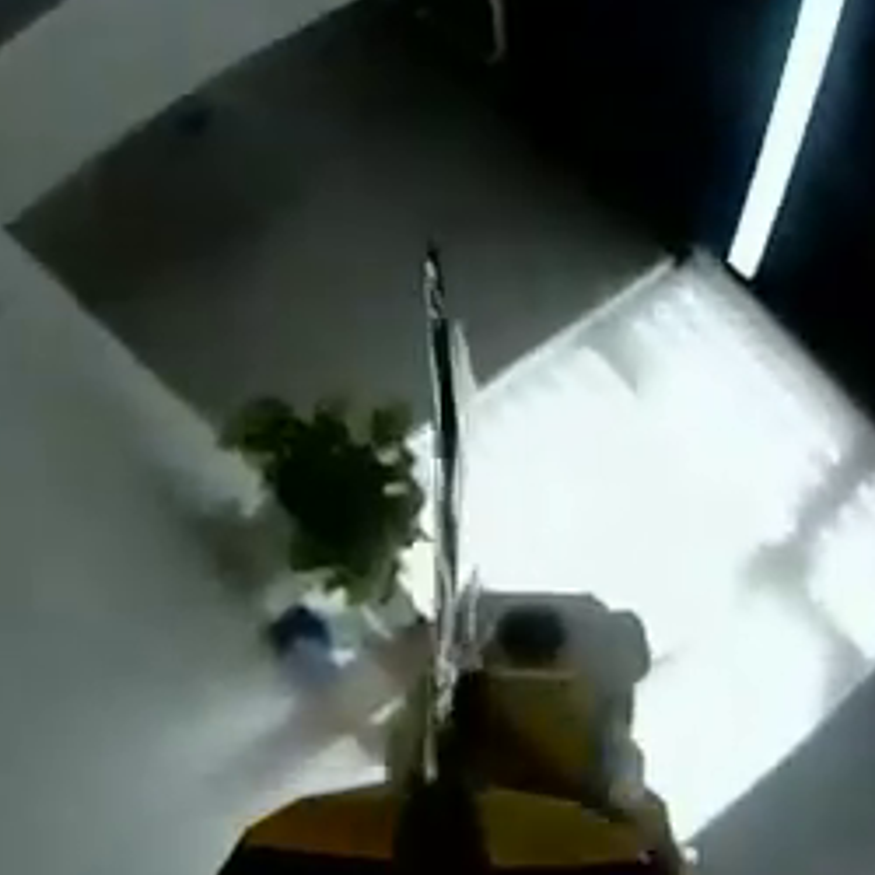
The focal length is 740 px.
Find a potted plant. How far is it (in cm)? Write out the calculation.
Position in the image: (330, 463)
Edge pixels: (317, 587), (327, 405)
Apparent size = √((327 − 317)² + (587 − 405)²) = 182 px
Physical size ≈ 29.8 cm
Depth = focal length × physical size ÷ apparent size = 740 × 29.8 ÷ 182 = 121.2 cm
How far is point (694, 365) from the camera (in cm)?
267.1
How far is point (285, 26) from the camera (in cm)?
253.1
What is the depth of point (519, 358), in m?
2.704
